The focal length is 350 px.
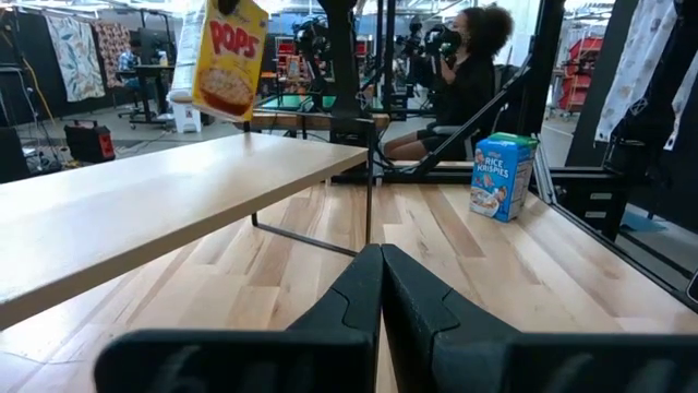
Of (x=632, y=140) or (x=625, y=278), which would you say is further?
(x=632, y=140)

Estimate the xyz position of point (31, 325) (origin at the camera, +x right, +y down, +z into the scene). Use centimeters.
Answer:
(-31.4, 12.4, 34.3)

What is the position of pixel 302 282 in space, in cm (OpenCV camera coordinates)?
(-5.8, 9.8, 41.9)

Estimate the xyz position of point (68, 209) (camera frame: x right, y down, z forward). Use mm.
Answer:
(-190, 6, 235)

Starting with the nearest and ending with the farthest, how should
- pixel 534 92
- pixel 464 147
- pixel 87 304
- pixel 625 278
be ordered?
pixel 87 304 < pixel 625 278 < pixel 534 92 < pixel 464 147

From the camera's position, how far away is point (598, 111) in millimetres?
3263

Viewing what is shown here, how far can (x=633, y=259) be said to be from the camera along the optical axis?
1.534 feet

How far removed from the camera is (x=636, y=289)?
0.411 metres

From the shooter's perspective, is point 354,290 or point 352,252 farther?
point 352,252

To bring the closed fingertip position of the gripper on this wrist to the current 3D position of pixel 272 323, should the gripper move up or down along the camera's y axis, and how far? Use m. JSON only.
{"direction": "down", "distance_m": 0.105}

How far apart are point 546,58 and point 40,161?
173.85 inches

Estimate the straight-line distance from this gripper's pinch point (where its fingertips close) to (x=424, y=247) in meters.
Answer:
0.408

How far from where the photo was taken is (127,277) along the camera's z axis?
0.420 meters

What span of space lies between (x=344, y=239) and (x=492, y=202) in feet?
0.868

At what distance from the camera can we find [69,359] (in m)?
0.307

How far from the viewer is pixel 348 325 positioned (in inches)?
2.31

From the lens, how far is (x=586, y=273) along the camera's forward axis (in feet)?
1.460

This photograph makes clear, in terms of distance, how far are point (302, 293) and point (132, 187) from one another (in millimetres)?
207

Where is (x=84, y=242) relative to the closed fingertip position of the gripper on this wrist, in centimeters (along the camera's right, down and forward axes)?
(-15.7, 0.5, 8.3)

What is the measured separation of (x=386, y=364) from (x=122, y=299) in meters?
0.294

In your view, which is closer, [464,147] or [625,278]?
[625,278]

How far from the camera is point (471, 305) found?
0.221 feet

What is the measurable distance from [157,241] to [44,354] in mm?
232

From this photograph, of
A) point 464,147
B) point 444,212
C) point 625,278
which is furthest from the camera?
point 464,147

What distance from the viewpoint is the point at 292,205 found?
0.644m

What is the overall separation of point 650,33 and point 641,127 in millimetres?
3082

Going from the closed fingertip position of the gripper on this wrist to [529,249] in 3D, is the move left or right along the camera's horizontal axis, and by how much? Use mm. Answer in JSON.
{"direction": "right", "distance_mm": 244}
